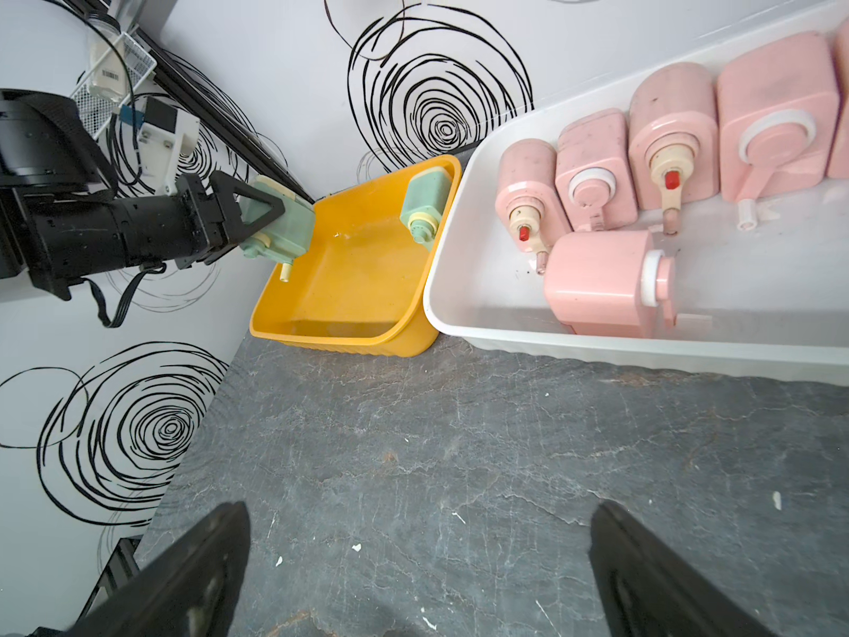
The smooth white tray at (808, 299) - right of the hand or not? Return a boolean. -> true
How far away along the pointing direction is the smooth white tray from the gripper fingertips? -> 5.9 inches
